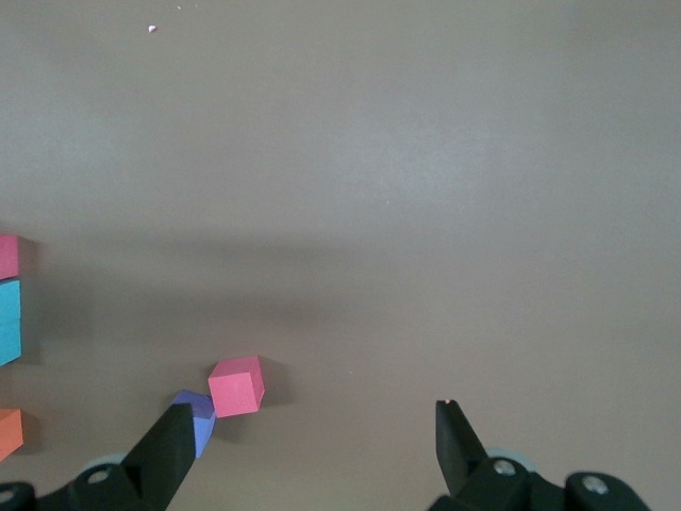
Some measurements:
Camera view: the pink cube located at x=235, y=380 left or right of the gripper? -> left
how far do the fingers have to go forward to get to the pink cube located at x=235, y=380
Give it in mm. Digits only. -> 379
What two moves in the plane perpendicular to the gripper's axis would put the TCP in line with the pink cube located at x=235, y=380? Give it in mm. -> left: 131 and down: 152
